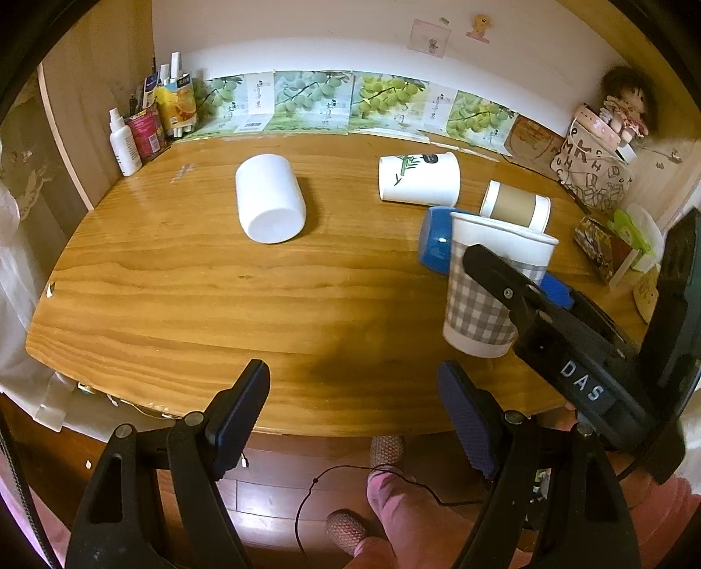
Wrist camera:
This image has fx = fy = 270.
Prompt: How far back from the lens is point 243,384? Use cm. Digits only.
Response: 9.3

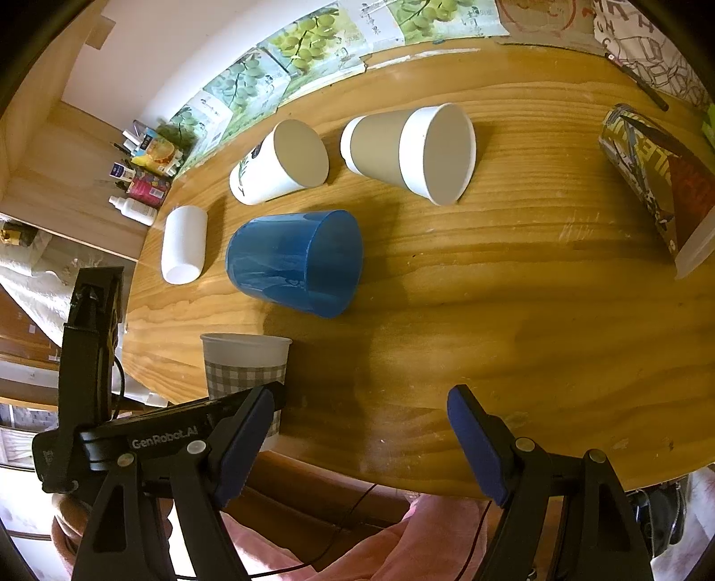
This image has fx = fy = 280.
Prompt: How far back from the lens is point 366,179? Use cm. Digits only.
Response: 22.0

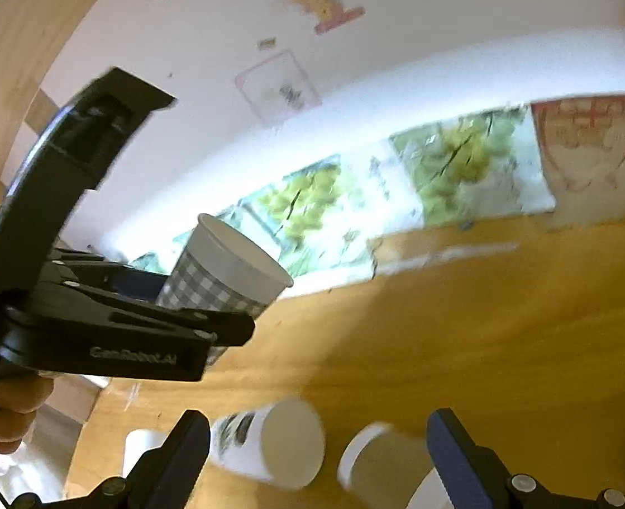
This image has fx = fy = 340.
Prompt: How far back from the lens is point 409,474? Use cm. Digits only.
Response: 15.4

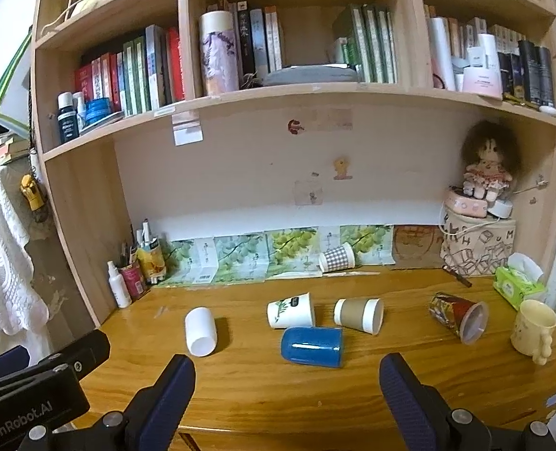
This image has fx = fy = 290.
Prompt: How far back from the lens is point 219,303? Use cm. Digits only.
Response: 68.2

